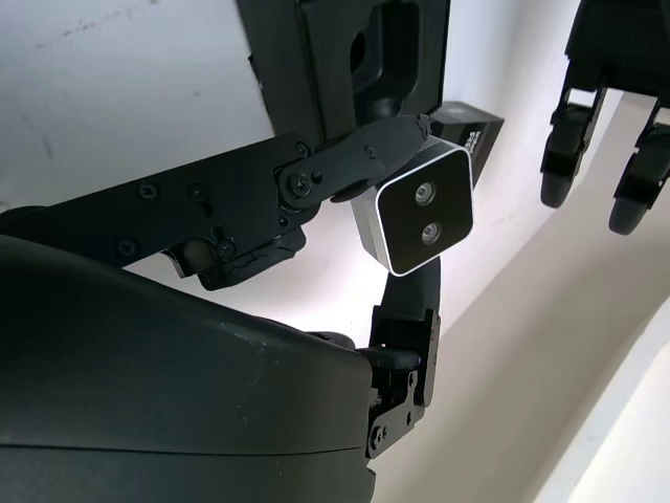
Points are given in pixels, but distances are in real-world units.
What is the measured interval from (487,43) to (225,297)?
0.818 ft

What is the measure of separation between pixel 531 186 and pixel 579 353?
49.0 cm

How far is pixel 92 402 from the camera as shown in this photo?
0.05m

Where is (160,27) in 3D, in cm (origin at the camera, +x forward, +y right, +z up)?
(13.7, -6.1, 7.5)

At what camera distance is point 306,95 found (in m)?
0.15

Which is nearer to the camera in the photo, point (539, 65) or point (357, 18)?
point (357, 18)

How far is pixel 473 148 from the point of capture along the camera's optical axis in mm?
279

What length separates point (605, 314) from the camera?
35.95 inches

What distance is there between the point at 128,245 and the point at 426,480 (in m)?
0.82

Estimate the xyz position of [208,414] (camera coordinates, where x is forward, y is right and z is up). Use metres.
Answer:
(0.062, -0.020, -0.024)

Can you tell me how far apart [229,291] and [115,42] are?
0.14m

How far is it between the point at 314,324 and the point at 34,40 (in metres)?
0.26

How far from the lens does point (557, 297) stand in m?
0.94

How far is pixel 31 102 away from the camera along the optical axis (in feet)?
0.41

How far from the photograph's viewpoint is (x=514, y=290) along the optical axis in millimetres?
908

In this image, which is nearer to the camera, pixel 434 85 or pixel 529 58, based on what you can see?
pixel 434 85

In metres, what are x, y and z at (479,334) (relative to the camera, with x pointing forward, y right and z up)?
(0.869, 0.287, -0.174)

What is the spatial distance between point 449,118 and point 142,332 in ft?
0.77

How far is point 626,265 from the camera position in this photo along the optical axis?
937mm

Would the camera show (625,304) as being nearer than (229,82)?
No

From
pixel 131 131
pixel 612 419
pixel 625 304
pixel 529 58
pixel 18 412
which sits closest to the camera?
pixel 18 412

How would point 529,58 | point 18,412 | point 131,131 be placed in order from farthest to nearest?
1. point 529,58
2. point 131,131
3. point 18,412

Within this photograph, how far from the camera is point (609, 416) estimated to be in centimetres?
75.5
